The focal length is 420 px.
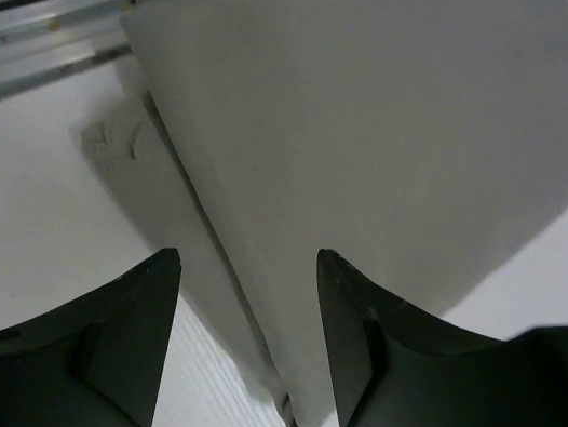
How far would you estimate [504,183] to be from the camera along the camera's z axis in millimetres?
328

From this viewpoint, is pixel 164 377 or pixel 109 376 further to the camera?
pixel 164 377

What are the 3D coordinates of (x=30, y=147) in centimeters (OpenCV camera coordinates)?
(-12.7, -3.3, 20.6)

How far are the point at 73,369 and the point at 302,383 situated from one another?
172mm

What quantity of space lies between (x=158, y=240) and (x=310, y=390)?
0.368 ft

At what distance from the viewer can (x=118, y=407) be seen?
3.40 inches

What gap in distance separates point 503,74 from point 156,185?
28.1 centimetres

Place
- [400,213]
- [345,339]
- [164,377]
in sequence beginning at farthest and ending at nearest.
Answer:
[400,213] > [164,377] > [345,339]

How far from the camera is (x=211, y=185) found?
0.687 feet

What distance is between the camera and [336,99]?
0.26 m

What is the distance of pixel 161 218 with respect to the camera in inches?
8.52

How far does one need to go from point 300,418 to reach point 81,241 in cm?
14.6

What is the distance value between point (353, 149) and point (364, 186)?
0.02 m

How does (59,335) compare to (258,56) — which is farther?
(258,56)

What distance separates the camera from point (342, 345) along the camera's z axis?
10.6cm

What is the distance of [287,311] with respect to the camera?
0.22 metres

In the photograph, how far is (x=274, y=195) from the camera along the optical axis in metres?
0.23

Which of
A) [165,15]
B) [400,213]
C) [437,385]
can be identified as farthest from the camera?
[400,213]

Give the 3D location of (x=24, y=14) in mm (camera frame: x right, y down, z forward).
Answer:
(-155, -118, 243)

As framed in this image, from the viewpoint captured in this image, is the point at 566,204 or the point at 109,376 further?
the point at 566,204

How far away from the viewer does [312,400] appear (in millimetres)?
223

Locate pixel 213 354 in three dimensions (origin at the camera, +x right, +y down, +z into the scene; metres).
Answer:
(-0.041, 0.081, 0.241)

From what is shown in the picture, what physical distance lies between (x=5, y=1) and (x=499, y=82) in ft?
1.13
